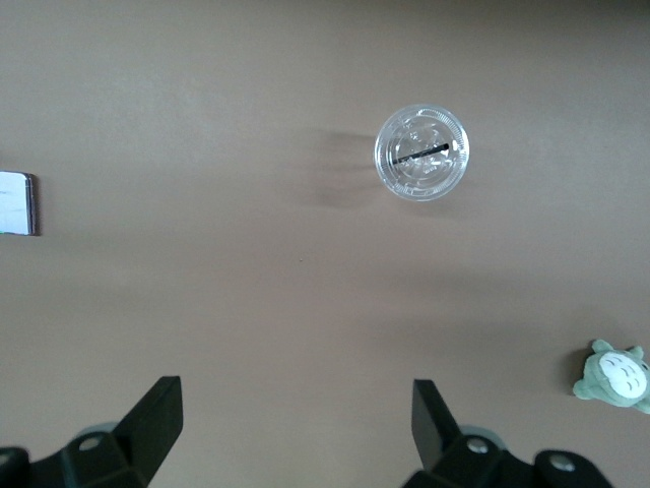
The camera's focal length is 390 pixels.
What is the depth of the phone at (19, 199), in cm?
53.5
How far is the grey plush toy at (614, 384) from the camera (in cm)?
55.0
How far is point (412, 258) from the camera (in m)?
0.567
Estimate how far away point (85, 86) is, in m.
0.527
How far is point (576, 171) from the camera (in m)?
0.547
